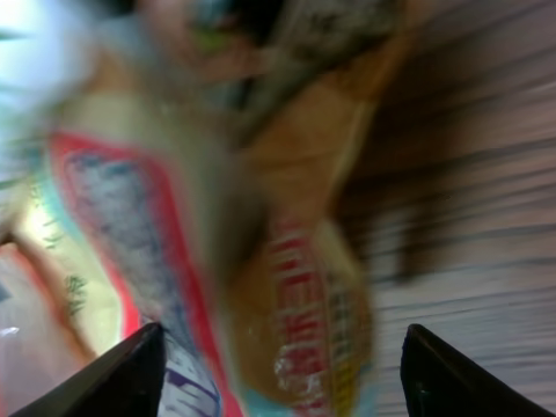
Would you say the spot at pixel (543, 396) lies more than 3 inches from where the camera is? Yes
Is the separation between the spot at pixel (366, 194) and the camera under 7 inches? Yes
Say the depth of the spot at pixel (410, 279). 4.3 inches
